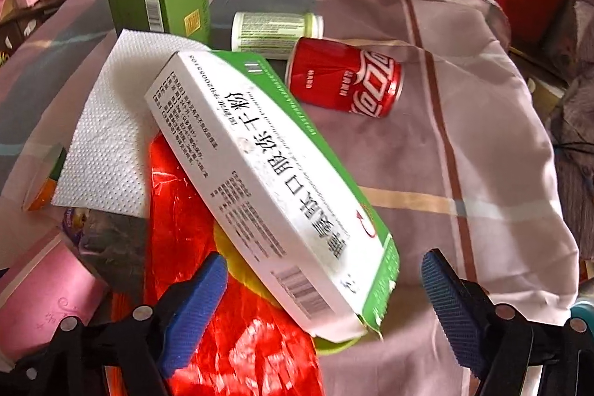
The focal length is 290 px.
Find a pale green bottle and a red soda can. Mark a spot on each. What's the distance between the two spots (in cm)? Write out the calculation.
Pale green bottle: pixel (275, 30), depth ~ 24.5 cm
Red soda can: pixel (347, 79), depth ~ 22.3 cm
Offset in the image plane ~ 8.9 cm
Depth offset = 24.5 - 22.3 = 2.2 cm
Total distance = sqrt(offset in the image plane**2 + depth offset**2) = sqrt(8.9**2 + 2.2**2) = 9.2 cm
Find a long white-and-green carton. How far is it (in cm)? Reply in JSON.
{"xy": [273, 187], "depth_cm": 11.2}
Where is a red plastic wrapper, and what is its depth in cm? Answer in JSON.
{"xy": [245, 373], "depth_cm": 10.2}
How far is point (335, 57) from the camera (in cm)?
21.8
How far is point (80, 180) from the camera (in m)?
0.108
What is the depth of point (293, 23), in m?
0.247
